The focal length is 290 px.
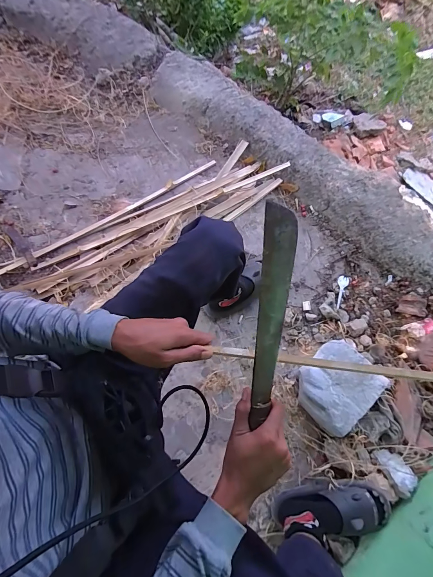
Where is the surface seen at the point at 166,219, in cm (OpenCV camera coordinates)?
(-18.7, -26.0, 109.3)

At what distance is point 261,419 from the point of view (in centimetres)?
40.6

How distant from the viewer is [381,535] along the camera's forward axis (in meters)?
0.741

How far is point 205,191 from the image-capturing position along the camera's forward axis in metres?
1.134

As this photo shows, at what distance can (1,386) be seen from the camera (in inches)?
11.34

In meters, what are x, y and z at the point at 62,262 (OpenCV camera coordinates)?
(-0.547, -0.094, 1.034)

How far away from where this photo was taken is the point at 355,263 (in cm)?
110.7

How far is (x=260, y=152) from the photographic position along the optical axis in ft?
3.991

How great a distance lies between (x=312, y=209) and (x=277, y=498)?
99.9 centimetres

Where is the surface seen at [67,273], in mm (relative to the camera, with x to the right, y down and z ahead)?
(-506, -52, 988)

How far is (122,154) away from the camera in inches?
49.79

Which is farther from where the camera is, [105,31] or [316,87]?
[316,87]

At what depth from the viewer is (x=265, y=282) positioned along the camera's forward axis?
1.215ft

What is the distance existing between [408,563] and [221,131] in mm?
1491

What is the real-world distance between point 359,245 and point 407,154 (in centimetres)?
126.2

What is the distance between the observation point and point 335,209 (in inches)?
45.35

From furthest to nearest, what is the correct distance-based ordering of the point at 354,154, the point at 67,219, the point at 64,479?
the point at 354,154
the point at 67,219
the point at 64,479

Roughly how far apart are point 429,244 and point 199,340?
105.2 cm

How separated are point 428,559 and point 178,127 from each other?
1.618 meters

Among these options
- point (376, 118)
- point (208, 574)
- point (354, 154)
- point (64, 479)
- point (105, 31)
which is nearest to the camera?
point (208, 574)

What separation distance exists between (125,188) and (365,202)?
951 millimetres

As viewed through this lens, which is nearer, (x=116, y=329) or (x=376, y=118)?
(x=116, y=329)

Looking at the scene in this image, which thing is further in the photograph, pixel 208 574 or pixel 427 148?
pixel 427 148
